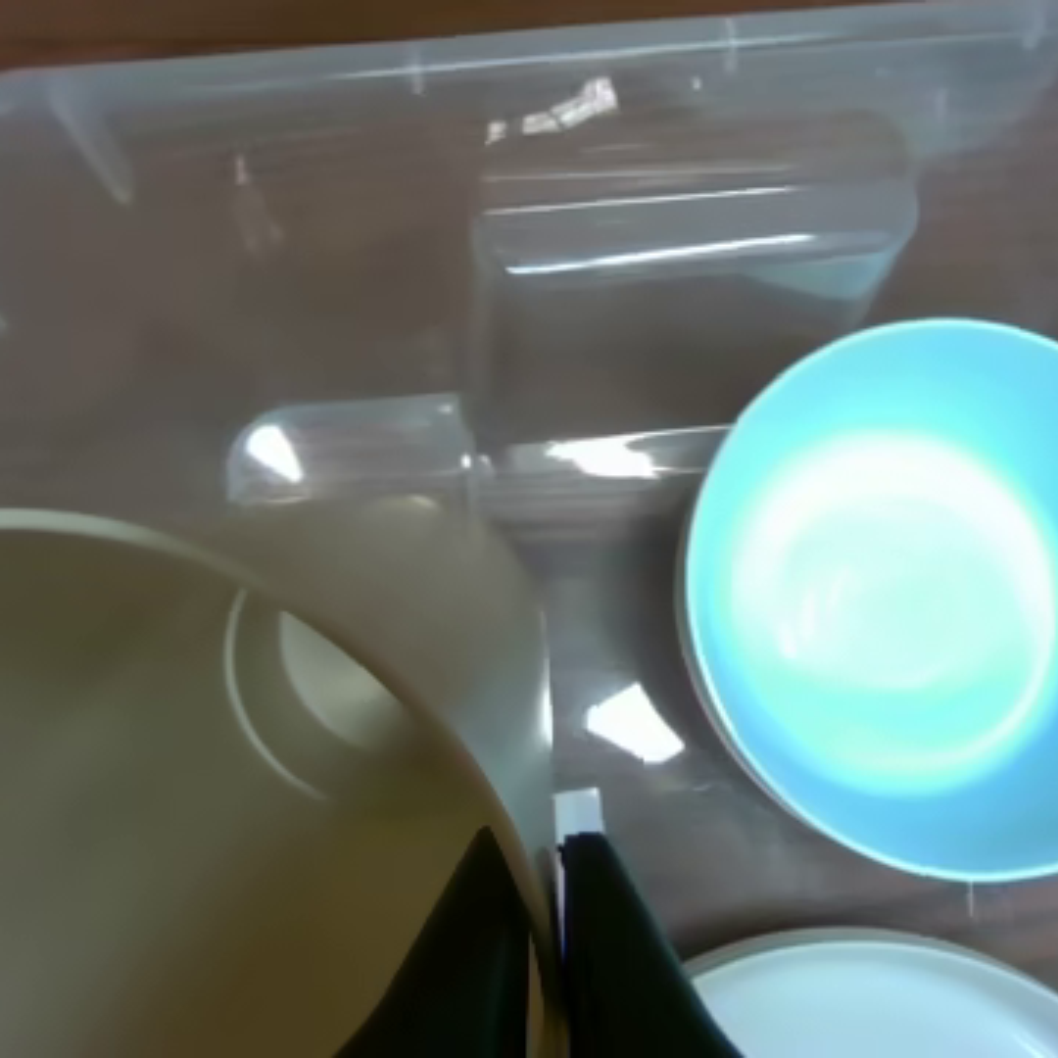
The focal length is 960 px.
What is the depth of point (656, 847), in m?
0.257
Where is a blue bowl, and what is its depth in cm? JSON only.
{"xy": [962, 589], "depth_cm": 23.5}
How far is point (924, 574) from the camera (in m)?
0.236
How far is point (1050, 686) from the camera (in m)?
0.232
